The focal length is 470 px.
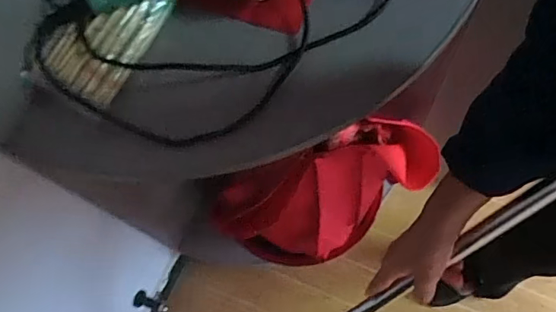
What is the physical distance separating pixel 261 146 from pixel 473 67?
42.3 cm

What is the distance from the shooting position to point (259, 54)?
1.792 ft

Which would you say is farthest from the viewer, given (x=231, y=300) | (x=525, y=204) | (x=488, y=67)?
(x=231, y=300)

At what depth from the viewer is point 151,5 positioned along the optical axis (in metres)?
0.539

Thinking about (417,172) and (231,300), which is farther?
(231,300)

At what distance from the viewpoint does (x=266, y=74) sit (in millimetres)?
531

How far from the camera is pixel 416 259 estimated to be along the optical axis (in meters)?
0.483

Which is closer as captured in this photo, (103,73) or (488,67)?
(103,73)

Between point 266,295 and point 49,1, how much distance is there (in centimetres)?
81.7

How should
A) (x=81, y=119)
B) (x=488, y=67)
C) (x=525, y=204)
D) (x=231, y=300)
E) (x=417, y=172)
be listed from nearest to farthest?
(x=525, y=204) → (x=81, y=119) → (x=488, y=67) → (x=417, y=172) → (x=231, y=300)

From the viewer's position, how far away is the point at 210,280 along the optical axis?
3.713ft

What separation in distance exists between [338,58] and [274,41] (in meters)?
0.075

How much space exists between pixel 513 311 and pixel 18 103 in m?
1.089

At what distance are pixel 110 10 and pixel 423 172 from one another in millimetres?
591

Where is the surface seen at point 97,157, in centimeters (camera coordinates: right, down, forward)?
(-19.8, 0.3, 52.6)

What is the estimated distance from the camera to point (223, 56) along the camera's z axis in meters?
0.548

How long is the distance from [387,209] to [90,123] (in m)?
0.821

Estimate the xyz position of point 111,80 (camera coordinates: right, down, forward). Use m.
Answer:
(-0.178, -0.080, 0.519)

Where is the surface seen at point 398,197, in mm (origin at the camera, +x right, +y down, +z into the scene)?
(296, 104, 1151)

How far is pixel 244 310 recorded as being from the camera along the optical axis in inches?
43.85

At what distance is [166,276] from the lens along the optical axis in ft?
3.633

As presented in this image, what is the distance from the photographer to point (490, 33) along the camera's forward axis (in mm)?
722

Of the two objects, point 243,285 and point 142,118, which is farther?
point 243,285
